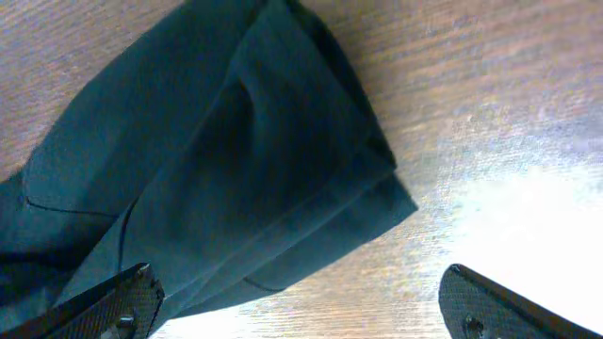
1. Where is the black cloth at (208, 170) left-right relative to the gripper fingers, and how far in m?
0.042 to the left
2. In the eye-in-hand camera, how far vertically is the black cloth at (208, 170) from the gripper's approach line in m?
0.011 up
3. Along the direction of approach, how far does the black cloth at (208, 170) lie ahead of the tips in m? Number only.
0.057
